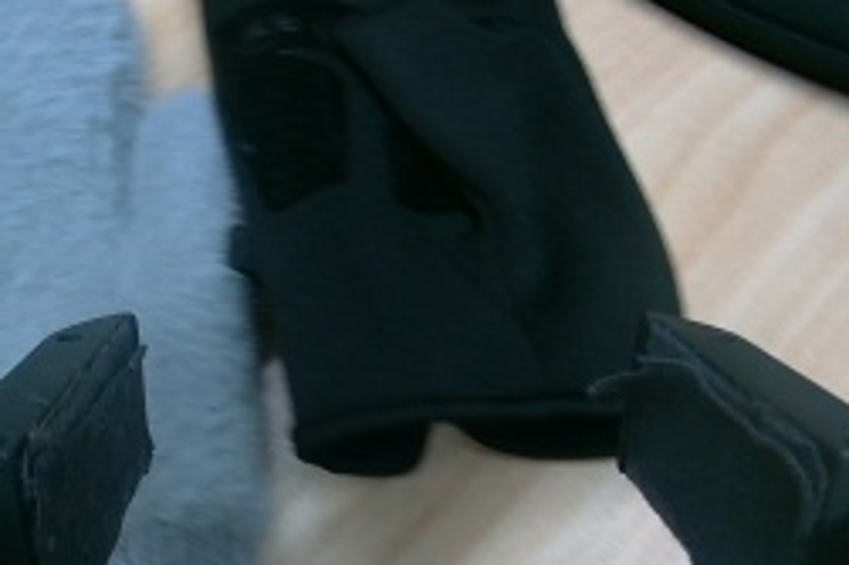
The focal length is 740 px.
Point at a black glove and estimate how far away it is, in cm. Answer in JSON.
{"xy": [451, 252], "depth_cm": 15.1}
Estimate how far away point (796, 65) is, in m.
0.191
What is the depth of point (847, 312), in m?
0.165
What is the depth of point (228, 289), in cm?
15.5
